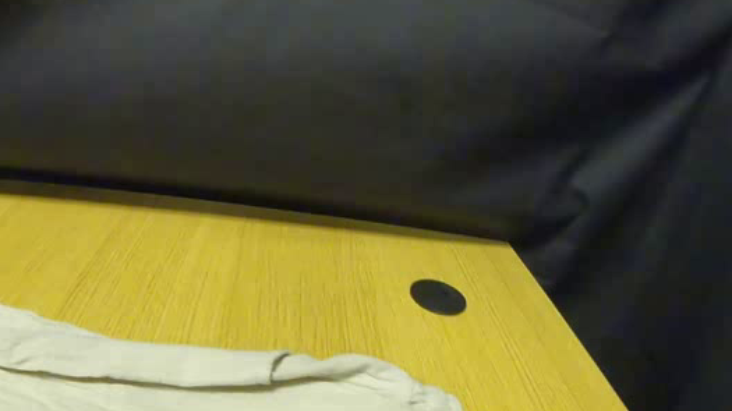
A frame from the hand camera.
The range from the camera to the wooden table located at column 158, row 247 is 0.358 m.
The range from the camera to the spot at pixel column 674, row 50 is 0.390 m.
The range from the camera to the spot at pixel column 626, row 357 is 0.517 m.
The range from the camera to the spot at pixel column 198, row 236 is 0.389 m.
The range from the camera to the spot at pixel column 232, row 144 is 0.414 m.
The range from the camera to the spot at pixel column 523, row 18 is 0.370 m.
